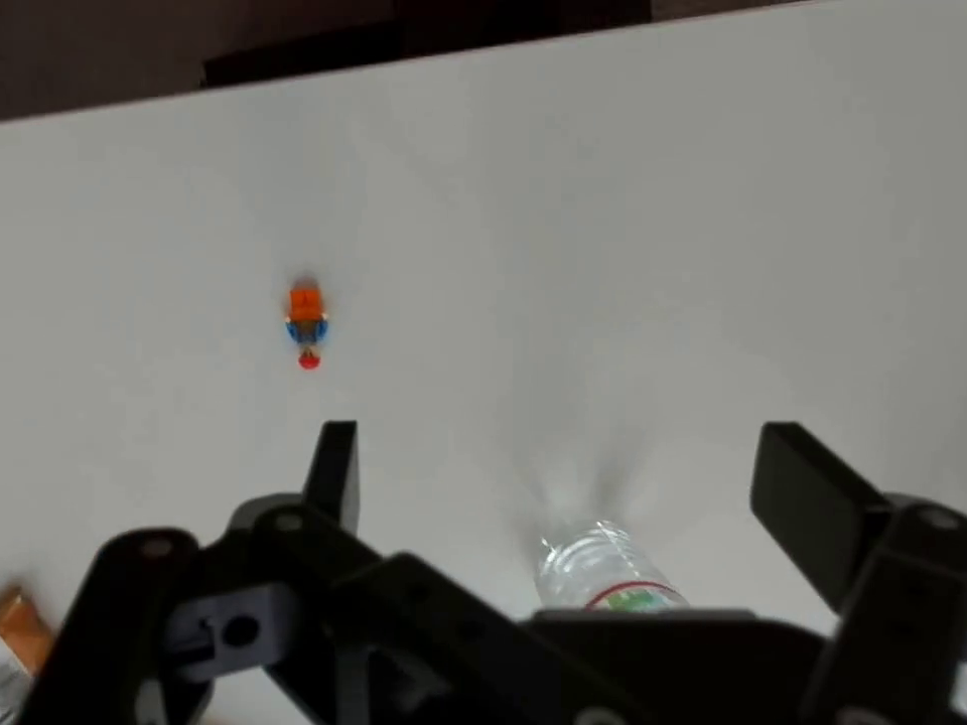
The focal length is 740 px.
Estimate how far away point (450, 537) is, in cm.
44.4
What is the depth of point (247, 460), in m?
0.433
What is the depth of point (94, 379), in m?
0.423
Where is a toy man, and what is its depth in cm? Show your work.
Pixel: (306, 322)
Opposite edges: (306, 285), (306, 369)
Apparent span = 369 - 285 = 84 px
Real span ~ 4.7 cm
Depth = focal length * real span / apparent span = 740 * 4.7 / 84 = 41.4 cm
